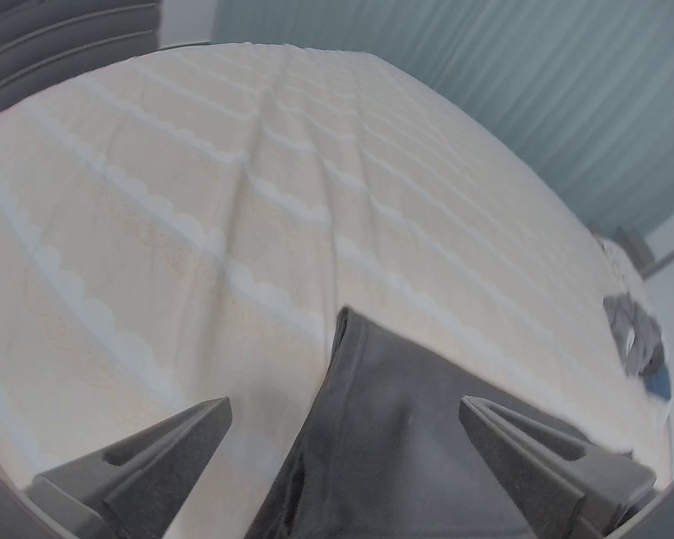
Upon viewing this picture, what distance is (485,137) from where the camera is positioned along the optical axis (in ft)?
2.617

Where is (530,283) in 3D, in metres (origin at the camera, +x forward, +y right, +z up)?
(0.298, 0.274, -0.017)

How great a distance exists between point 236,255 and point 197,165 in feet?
0.310

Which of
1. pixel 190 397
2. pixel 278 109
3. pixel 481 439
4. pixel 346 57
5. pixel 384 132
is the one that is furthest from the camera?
pixel 346 57

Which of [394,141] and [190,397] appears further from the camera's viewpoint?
[394,141]

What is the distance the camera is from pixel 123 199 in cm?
13.9

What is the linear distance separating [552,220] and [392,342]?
29.82 inches

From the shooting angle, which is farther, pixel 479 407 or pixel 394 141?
pixel 394 141

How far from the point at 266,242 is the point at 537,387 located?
0.961 ft

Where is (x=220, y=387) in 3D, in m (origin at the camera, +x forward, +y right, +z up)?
(0.111, -0.059, -0.059)

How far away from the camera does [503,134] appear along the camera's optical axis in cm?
116.3

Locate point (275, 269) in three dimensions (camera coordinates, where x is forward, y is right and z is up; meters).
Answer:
(0.159, -0.039, 0.000)

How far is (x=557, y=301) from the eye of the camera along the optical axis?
0.314m

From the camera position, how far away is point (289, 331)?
14.1 cm

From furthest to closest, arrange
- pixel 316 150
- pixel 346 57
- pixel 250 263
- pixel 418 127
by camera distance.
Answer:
pixel 346 57, pixel 418 127, pixel 316 150, pixel 250 263

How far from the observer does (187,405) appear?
100 millimetres

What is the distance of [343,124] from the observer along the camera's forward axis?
318 mm

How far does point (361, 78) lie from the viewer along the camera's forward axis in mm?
551

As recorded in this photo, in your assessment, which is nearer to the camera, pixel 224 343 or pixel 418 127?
pixel 224 343

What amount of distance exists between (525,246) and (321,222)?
1.199 feet

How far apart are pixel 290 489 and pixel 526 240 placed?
1.583ft

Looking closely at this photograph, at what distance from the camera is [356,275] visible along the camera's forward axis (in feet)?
0.598

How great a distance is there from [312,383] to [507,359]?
19.3 cm
